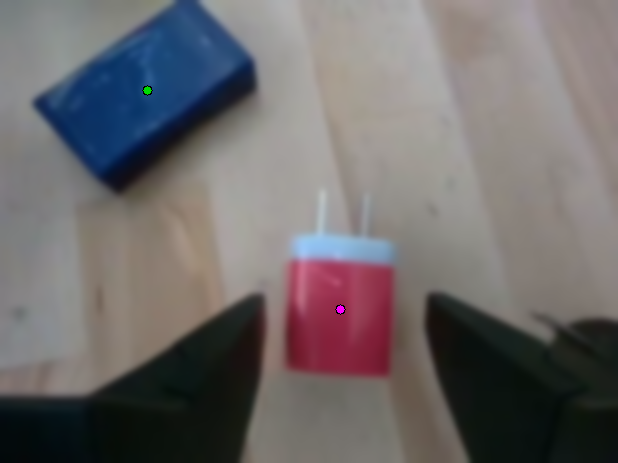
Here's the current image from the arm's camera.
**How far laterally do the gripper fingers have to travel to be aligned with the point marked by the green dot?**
Left: 6.0 cm.

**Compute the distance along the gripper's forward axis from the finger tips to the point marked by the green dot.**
Around 3.7 cm.

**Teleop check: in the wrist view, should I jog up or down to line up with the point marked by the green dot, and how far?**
Up: 5.4 cm.

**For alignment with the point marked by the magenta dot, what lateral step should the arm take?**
Left: 0.3 cm.

